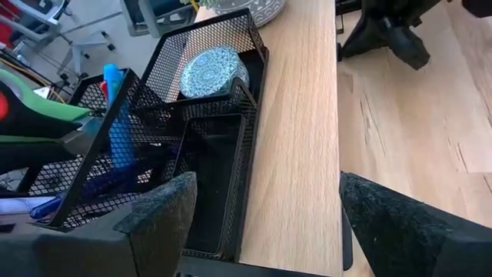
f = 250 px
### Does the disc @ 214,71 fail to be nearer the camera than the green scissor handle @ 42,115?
Yes

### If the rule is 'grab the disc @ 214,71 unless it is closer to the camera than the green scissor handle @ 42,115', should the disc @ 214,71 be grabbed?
Yes

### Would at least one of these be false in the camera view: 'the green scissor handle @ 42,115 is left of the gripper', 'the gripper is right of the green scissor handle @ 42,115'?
No

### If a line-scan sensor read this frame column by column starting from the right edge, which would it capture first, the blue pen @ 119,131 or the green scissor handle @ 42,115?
The blue pen

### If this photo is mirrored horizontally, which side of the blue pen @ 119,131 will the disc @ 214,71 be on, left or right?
Left

